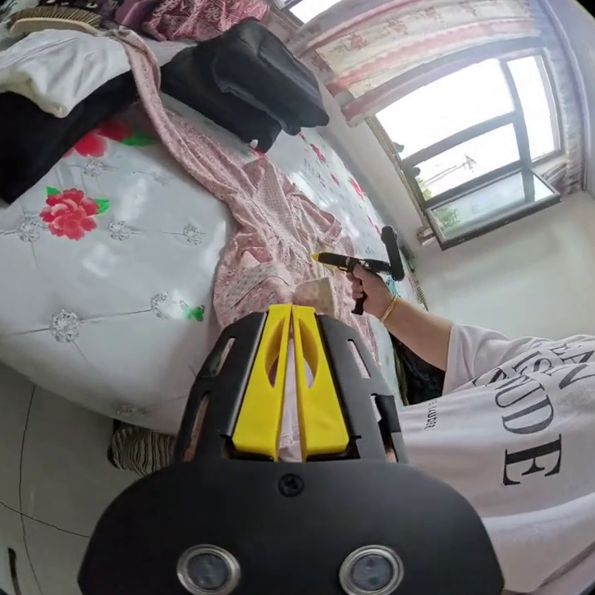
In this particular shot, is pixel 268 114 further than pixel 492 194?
No

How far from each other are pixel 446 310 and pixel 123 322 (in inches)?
111.82

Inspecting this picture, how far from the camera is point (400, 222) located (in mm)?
2484

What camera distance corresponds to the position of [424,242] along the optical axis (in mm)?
2551

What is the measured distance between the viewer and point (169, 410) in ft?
0.879

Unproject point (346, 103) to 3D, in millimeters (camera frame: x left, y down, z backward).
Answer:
(-419, -1665, -1567)

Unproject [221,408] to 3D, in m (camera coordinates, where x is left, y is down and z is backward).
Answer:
(0.025, 0.036, -0.067)

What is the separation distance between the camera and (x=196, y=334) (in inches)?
13.43

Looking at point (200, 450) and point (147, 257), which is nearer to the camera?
point (200, 450)

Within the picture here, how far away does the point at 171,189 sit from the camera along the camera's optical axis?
0.394 m

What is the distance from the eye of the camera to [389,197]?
2274mm

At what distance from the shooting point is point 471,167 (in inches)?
82.17

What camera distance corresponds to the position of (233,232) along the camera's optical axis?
490 millimetres

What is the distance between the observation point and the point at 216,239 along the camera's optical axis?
445 millimetres

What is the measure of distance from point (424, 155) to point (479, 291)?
164.5 cm

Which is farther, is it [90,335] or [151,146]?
[151,146]

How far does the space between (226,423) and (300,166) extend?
115.5 centimetres

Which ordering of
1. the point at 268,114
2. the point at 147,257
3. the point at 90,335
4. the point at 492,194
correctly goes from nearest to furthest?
the point at 90,335 → the point at 147,257 → the point at 268,114 → the point at 492,194

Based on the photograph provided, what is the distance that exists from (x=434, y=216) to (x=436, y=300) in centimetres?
104.8

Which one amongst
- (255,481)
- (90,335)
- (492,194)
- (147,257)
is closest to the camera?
(255,481)

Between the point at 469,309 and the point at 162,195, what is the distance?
2823mm

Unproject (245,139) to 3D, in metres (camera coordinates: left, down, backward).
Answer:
(0.172, -0.531, -0.664)

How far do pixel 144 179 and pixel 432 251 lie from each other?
10.103ft
